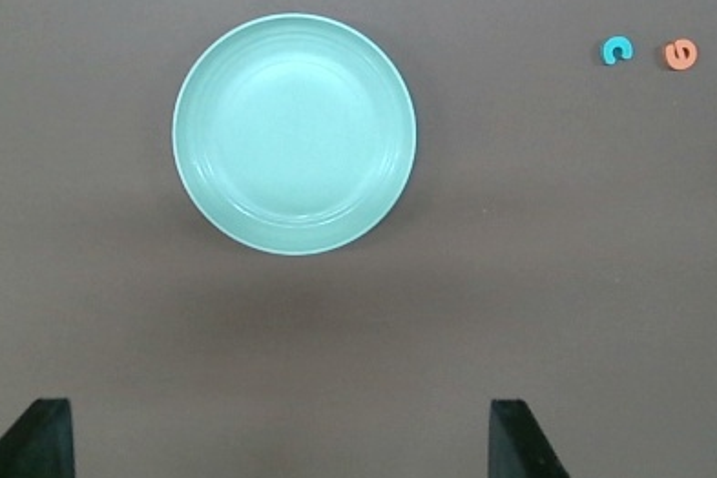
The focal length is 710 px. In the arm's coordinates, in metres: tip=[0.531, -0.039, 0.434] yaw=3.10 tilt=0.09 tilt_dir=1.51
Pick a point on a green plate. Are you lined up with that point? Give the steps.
Green plate: at (294, 112)
Spot straight below the gripper: (315, 128)
Gap right in the picture ≈ -0.017 m
Gap up in the picture ≈ 0.014 m
Picture right, in the arm's axes = (cos(yaw), sin(yaw)) = (cos(3.10), sin(3.10)) = (-0.999, 0.042)
Picture up, in the arm's axes = (-sin(yaw), cos(yaw)) = (-0.042, -0.999)
Move = gap right × picture right + gap up × picture up = -0.017 × (-0.999, 0.042) + 0.014 × (-0.042, -0.999) = (0.016, -0.015) m
Goal = tip + move = (0.531, -0.039) + (0.016, -0.015) = (0.547, -0.054) m
Distance to move = √(0.016² + (-0.015)²) = 0.022 m
Lined up (within 0.02 m)? 0.022 ≥ 0.02, so no
